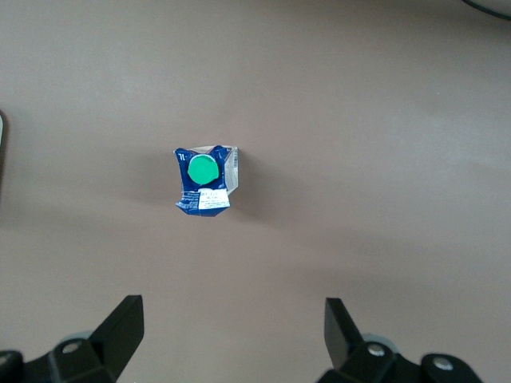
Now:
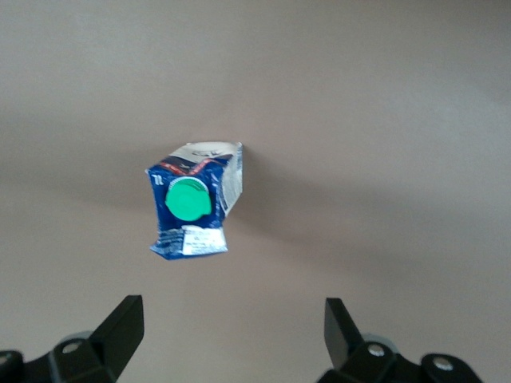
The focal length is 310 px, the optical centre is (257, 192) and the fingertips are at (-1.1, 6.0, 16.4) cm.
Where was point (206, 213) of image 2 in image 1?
[215, 178]
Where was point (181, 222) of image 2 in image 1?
[198, 186]
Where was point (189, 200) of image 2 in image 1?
[204, 169]
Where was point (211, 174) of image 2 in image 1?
[218, 153]
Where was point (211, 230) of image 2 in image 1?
[218, 191]
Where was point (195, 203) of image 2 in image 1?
[208, 170]
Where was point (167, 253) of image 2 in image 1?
[187, 208]
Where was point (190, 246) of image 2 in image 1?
[204, 203]
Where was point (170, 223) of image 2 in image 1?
[190, 187]
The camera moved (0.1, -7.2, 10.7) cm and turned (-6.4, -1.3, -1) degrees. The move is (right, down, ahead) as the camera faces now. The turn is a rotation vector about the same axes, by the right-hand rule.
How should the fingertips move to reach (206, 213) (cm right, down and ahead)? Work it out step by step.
Match in image 1: (215, 178)
Lens distortion: small
Corrected for the turn = (215, 178) rotated by (6.4, 1.3, 1) degrees = (222, 142)
Parallax in y = 142 - 213 = -71 px
Pixels from centre = 142 - 192 = -50 px
Depth = (focal length * move down - pixels from centre * move ahead) / parallax = (310 * (-7.2) - (-50) * 10.7) / (-71) = (-2232 - (-535)) / (-71) = -1697 / (-71) = 23.9 cm
Right of the camera = (x - centre x) * depth / focal length = (206 - 257) * 23.9 / 310 = -3.9 cm
Down from the camera = (y - centre y) * depth / focal length = (213 - 192) * 23.9 / 310 = 1.6 cm
Offset = (right, down, depth) - fingertips = (-3.9, 1.6, 23.9) - (-1.1, 6.0, 16.4) = (-2.8, -4.4, 7.5) cm
Between the fingers? no
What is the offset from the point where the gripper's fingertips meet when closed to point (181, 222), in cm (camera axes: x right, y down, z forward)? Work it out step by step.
Match in image 1: (198, 186)
Lens distortion: small
Corrected for the turn = (198, 186) rotated by (6.4, 1.3, 1) degrees = (205, 150)
Parallax in y = 150 - 222 = -72 px
Pixels from centre = 150 - 192 = -42 px
Depth = (focal length * move down - pixels from centre * move ahead) / parallax = (310 * (-7.2) - (-42) * 10.7) / (-72) = (-2232 - (-449.4)) / (-72) = -1782.6 / (-72) = 24.8 cm
Right of the camera = (x - centre x) * depth / focal length = (181 - 257) * 24.8 / 310 = -6.1 cm
Down from the camera = (y - centre y) * depth / focal length = (222 - 192) * 24.8 / 310 = 2.4 cm
Offset = (right, down, depth) - fingertips = (-6.1, 2.4, 24.8) - (-1.1, 6.0, 16.4) = (-5.0, -3.6, 8.4) cm
Between the fingers? no
